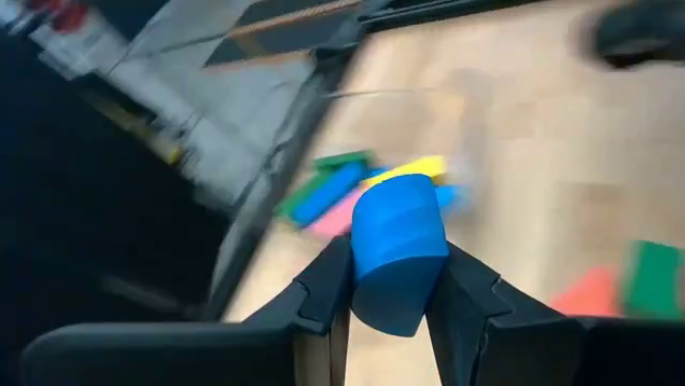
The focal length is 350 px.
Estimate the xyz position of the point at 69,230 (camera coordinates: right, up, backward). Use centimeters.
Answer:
(-84.4, -11.5, -107.6)

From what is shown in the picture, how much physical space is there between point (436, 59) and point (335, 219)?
0.938ft

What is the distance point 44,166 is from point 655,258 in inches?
55.59

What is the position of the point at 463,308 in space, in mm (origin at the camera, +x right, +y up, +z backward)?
(23, -22, -67)

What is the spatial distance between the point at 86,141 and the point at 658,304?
1487 mm

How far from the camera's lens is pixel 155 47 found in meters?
3.89

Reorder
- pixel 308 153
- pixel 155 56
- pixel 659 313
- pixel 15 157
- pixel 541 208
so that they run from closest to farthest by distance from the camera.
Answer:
1. pixel 659 313
2. pixel 541 208
3. pixel 308 153
4. pixel 15 157
5. pixel 155 56

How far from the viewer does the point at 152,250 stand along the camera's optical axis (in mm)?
1273

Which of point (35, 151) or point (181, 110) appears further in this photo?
point (181, 110)

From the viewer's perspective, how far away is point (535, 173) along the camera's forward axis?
32.5cm

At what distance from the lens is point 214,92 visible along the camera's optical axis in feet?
10.06

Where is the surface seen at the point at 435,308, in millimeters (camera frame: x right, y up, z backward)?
(22, -28, -83)

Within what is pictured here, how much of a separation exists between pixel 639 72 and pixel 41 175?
1.40m

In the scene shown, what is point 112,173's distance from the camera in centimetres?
124.8

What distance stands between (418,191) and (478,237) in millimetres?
249

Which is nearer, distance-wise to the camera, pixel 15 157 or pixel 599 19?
pixel 599 19

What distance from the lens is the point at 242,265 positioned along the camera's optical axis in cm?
41.4

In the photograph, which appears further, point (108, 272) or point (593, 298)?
point (108, 272)

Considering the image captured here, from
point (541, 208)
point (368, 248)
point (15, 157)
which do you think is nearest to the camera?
point (368, 248)

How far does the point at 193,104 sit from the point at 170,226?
2118 millimetres

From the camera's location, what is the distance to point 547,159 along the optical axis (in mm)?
328

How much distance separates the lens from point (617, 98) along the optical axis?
0.33m

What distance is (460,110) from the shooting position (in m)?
0.41
